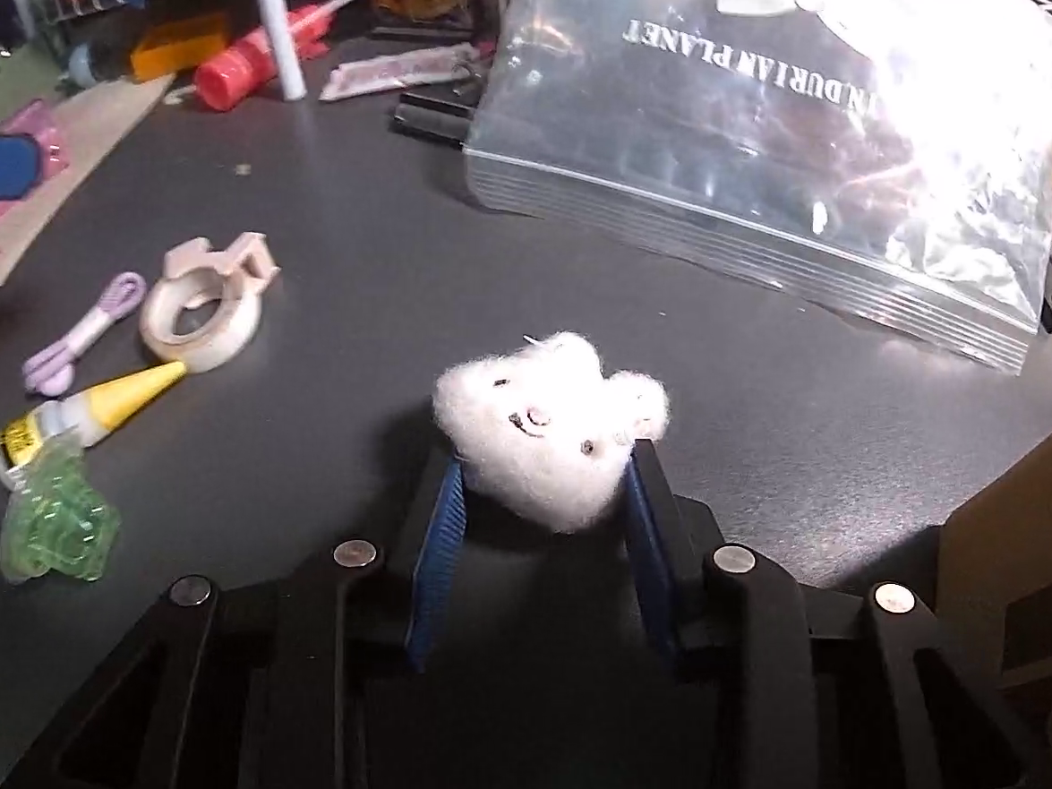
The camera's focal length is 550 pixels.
Prompt: Before the grasp: does the white fluffy toy at <544, 432> fit within a 4 inches grip aperture? (Y/N)
Response: Y

Prompt: What's the depth to the white fluffy toy at <544, 432>, in inches? Round it.
Response: The camera is separated from the white fluffy toy at <544, 432> by 4 inches.

